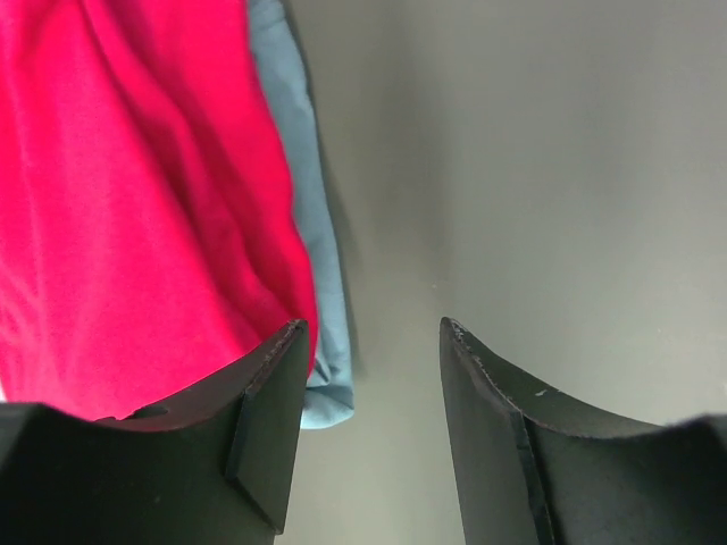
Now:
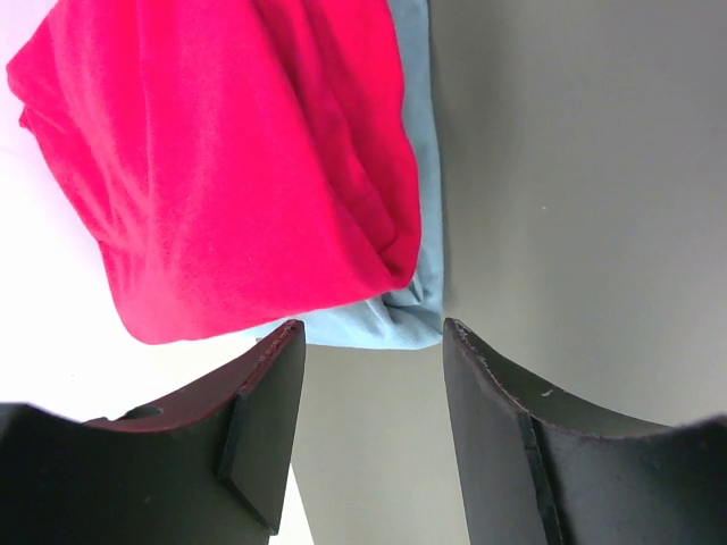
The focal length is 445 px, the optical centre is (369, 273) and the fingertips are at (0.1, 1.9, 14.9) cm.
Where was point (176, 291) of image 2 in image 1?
[74, 396]
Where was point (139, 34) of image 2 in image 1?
[18, 146]
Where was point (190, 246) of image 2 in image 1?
[85, 355]
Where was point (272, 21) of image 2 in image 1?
[157, 142]
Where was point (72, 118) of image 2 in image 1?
out of view
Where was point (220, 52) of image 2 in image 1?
[107, 169]
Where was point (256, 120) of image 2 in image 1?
[146, 234]
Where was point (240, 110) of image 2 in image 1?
[129, 224]
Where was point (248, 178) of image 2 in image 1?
[141, 289]
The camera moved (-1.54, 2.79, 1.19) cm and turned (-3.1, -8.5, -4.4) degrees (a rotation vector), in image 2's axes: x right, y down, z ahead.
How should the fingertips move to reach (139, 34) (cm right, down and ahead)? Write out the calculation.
Same point in image 1: (18, 146)
Lens distortion: small
Without the rotation = (18, 146) rotated by (3.1, 8.5, 4.4) degrees = (120, 111)
Shift in y = 111 - 34 = 77 px
Pixels from centre = 111 - 273 = -162 px
Depth = (focal length * move down - pixels from centre * move ahead) / shift = (445 * 2.79 - (-162) * 1.19) / 77 = (1241.55 - (-192.78)) / 77 = 1434.33 / 77 = 18.6 cm
Right of the camera ~ -9.8 cm
Down from the camera ~ -10.1 cm
From the fingertips = (right, down, depth) - fingertips = (-9.8, -10.1, 18.6) - (0.1, 1.9, 14.9) = (-9.9, -12.0, 3.7) cm
Between the fingers? no
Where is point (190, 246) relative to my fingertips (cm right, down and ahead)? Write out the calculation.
Same point in image 1: (85, 355)
Lens distortion: small
Without the rotation = (85, 355) rotated by (3.1, 8.5, 4.4) degrees = (168, 307)
Shift in y = 307 - 246 = 61 px
Pixels from centre = 307 - 273 = 34 px
Depth = (focal length * move down - pixels from centre * move ahead) / shift = (445 * 2.79 - 34 * 1.19) / 61 = (1241.55 - 40.46) / 61 = 1201.09 / 61 = 19.7 cm
Right of the camera = (x - centre x) * depth / focal length = (190 - 369) * 19.7 / 445 = -7.9 cm
Down from the camera = (y - centre y) * depth / focal length = (246 - 273) * 19.7 / 445 = -1.2 cm
From the fingertips = (right, down, depth) - fingertips = (-7.9, -1.2, 19.7) - (0.1, 1.9, 14.9) = (-8.0, -3.1, 4.8) cm
Between the fingers? no
